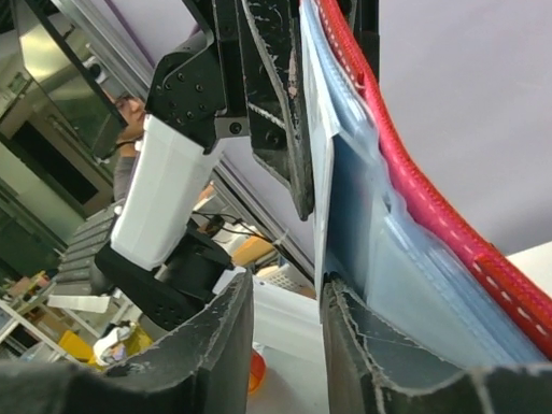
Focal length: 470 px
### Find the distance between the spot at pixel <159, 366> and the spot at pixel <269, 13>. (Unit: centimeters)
14.3

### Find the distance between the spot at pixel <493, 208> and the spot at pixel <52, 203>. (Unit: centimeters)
526.3

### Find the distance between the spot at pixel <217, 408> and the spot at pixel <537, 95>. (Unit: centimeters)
62.7

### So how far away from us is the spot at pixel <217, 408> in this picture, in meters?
0.070

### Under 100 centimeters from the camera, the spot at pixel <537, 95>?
Yes

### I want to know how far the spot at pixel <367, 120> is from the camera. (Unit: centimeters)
10.5

